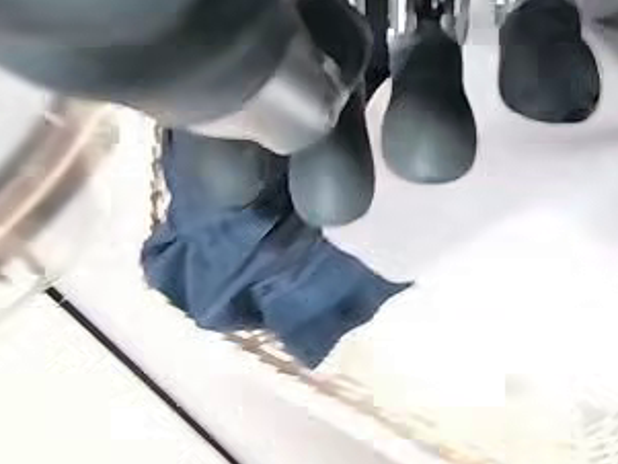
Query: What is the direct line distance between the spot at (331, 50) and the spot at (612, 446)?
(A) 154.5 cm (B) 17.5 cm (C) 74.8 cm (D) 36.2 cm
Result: (D)
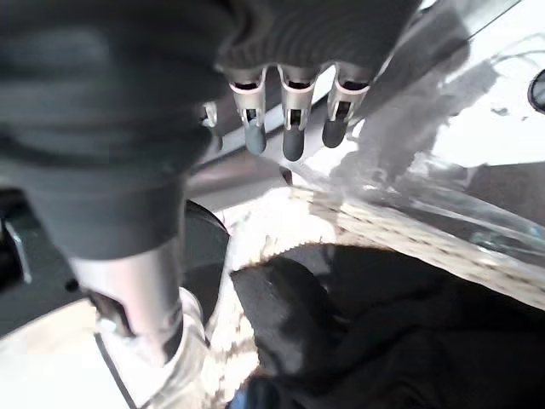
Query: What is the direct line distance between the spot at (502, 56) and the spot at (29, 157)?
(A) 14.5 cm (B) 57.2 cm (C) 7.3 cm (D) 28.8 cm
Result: (D)
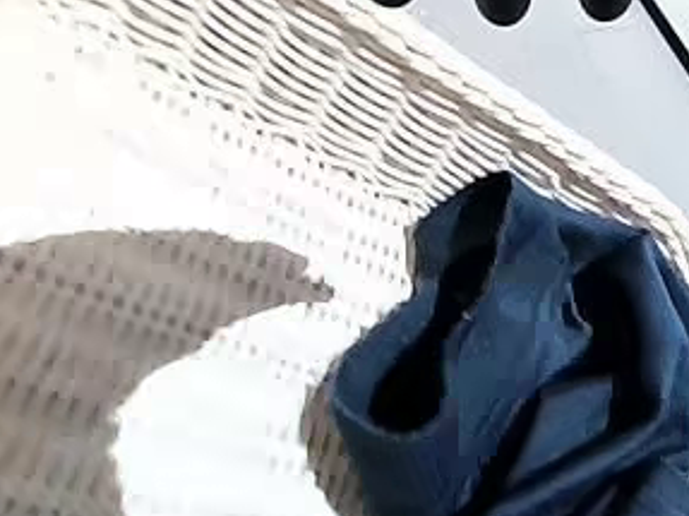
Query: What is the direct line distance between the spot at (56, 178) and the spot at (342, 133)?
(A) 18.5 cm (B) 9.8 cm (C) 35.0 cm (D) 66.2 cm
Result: (B)
